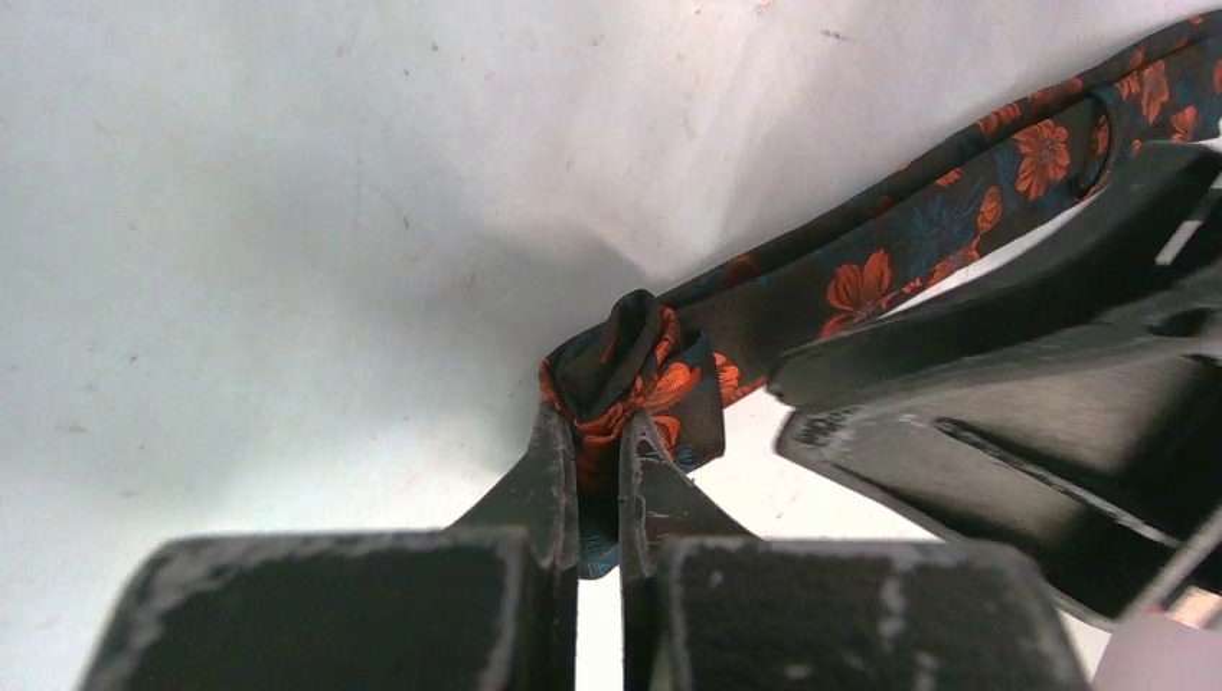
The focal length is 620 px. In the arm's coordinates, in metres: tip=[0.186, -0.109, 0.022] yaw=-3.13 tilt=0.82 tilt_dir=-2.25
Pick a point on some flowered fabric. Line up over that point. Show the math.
Flowered fabric: pixel (680, 351)
Where the gripper would land: (560, 394)
Gap right in the picture ≈ 0.019 m
Gap up in the picture ≈ 0.015 m
Picture right, in the arm's axes = (cos(yaw), sin(yaw)) = (cos(-3.13), sin(-3.13)) = (-1.000, -0.012)
Picture up, in the arm's axes = (-sin(yaw), cos(yaw)) = (0.012, -1.000)
Move = gap right × picture right + gap up × picture up = 0.019 × (-1.000, -0.012) + 0.015 × (0.012, -1.000) = (-0.019, -0.015) m
Target = tip + move = (0.186, -0.109) + (-0.019, -0.015) = (0.167, -0.124) m
Length of the move = √((-0.019)² + (-0.015)²) = 0.024 m
Lined up already (within 0.02 m)? 0.024 ≥ 0.02, so no
